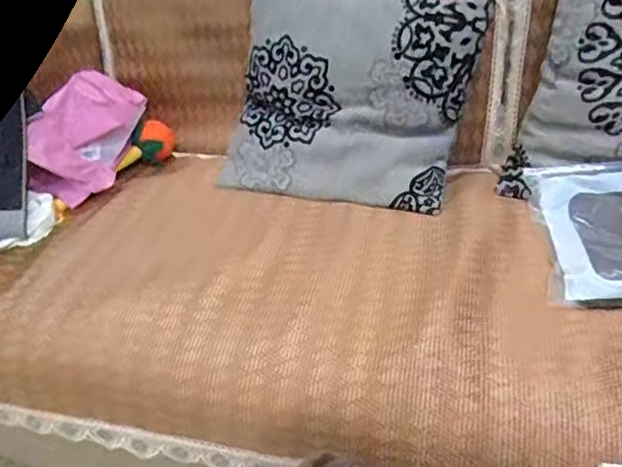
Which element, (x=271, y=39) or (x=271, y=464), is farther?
(x=271, y=39)

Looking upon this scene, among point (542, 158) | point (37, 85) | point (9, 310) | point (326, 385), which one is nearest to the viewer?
point (326, 385)

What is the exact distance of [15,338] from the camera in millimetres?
739

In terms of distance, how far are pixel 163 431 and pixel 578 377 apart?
470 mm

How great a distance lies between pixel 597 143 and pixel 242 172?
53.5 centimetres

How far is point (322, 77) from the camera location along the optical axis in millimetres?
872

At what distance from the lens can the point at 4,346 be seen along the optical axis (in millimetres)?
729

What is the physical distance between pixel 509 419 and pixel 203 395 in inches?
12.80

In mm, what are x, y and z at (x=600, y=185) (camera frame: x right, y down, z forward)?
(410, -67, 812)

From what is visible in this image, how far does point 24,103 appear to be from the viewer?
0.897 m

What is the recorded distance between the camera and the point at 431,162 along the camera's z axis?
2.922ft

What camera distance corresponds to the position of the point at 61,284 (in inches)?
30.95

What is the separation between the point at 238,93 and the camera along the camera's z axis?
1.037m

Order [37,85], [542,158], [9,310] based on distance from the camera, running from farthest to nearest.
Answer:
[37,85]
[542,158]
[9,310]

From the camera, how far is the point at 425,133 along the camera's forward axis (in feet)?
2.872

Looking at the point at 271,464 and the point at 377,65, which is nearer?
the point at 271,464

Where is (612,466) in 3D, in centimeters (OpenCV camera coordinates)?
(27.5, 21.2, 52.2)

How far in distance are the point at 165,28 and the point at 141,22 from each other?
43mm

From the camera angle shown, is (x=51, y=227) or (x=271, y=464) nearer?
(x=271, y=464)

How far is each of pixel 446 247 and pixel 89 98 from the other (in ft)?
2.035

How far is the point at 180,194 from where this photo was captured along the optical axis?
937 millimetres

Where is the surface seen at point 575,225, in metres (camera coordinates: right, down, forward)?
(0.359, -0.011, 0.780)

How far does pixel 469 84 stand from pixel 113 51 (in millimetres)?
639
